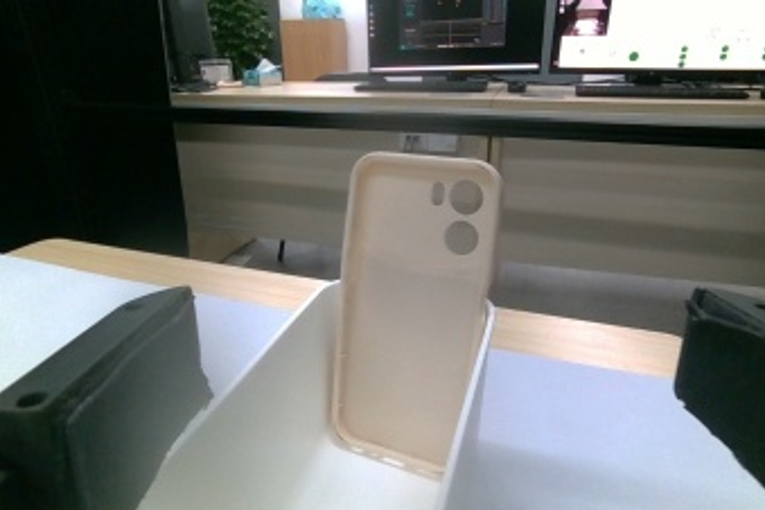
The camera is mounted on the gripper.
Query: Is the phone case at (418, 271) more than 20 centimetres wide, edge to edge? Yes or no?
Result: No
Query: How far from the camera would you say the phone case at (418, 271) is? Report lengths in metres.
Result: 0.264 metres or so.
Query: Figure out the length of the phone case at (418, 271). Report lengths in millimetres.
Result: around 170 millimetres
